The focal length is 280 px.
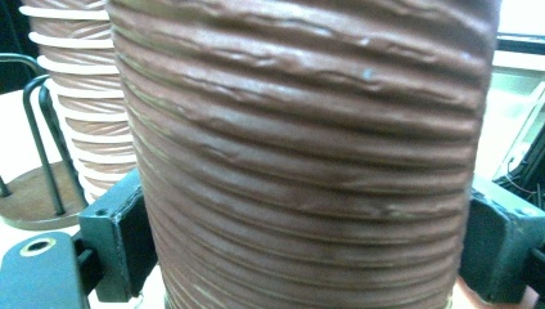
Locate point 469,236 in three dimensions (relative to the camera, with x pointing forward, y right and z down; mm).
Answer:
(74, 53, 22)

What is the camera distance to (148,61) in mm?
46

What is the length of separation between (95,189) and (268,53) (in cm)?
19.9

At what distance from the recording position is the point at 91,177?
0.188 m

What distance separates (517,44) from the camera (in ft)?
3.183

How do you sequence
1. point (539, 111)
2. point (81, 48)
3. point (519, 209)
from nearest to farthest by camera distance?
point (519, 209), point (81, 48), point (539, 111)

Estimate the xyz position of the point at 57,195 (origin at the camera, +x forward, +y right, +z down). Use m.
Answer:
(0.236, -0.182, 0.035)

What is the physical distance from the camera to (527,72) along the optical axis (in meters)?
1.297

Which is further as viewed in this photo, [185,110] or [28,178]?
[28,178]

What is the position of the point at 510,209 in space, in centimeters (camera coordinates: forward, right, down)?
(6.7, 5.8, 1.3)

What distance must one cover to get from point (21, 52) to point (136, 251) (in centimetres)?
143.3

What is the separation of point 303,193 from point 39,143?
0.811 ft

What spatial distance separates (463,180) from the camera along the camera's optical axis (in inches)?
2.01

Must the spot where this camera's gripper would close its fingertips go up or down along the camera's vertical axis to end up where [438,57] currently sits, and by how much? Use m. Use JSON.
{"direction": "up", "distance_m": 0.021}

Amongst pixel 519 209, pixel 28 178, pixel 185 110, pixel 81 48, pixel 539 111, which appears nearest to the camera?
pixel 185 110

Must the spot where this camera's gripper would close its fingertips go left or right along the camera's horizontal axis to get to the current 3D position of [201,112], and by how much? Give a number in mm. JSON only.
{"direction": "left", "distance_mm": 20}

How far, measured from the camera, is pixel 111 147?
17.5 centimetres

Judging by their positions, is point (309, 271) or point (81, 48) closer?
point (309, 271)

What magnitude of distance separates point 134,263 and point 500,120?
182.3cm

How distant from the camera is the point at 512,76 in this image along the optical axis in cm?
132.2

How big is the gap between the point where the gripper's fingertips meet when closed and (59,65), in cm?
14.1

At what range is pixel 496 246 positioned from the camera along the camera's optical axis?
0.068 m

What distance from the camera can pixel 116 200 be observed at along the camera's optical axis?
0.229 feet

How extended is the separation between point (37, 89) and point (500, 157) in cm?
191.2

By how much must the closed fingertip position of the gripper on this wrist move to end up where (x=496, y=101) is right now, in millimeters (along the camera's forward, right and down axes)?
(1273, 1116, -272)

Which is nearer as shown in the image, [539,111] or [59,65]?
[59,65]

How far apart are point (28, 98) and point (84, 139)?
0.218 feet
